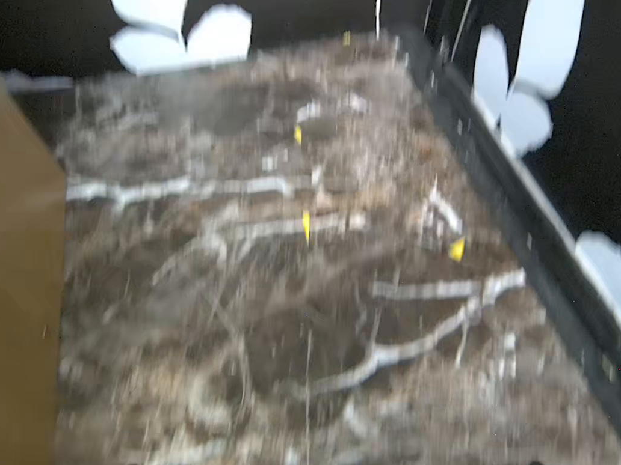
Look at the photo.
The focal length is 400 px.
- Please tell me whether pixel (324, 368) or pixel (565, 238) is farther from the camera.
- pixel (565, 238)
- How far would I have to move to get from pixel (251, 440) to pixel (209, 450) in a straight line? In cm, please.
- about 2.4 centimetres
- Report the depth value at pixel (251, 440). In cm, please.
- about 23.5 centimetres
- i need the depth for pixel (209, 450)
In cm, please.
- about 23.3 centimetres
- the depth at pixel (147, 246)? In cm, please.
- about 30.9 centimetres
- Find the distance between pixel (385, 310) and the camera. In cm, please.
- about 27.6 centimetres
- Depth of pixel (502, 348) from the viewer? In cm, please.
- about 25.9 centimetres
